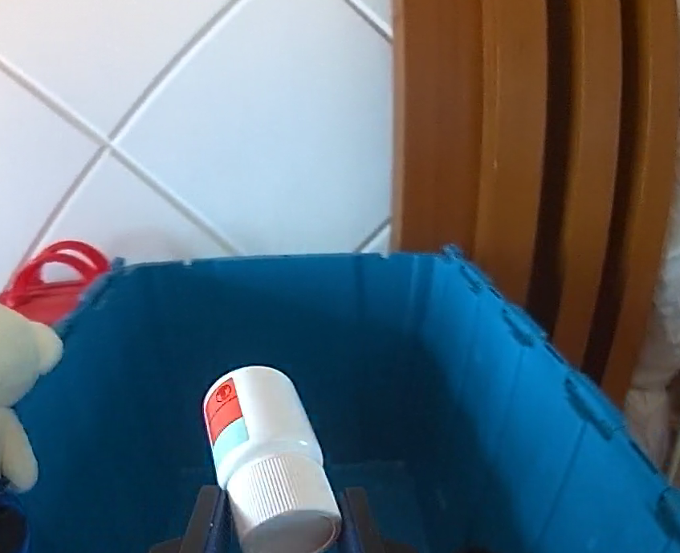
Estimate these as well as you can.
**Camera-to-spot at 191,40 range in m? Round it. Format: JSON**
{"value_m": 0.62}

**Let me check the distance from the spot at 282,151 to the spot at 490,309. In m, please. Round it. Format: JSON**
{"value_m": 0.40}

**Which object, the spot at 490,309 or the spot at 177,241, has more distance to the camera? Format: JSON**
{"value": "spot at 177,241"}

